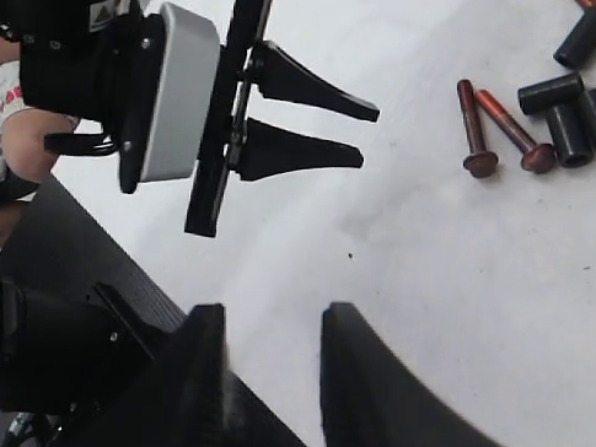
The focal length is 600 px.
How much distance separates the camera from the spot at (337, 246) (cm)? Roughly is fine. 44 centimeters.
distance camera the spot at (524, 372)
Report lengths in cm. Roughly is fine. 34 centimeters.
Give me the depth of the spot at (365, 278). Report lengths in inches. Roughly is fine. 16 inches.
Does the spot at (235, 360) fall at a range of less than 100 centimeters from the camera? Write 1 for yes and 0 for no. 1
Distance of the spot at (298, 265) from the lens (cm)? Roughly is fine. 46 centimeters.
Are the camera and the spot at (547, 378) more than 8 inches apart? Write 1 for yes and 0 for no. 1
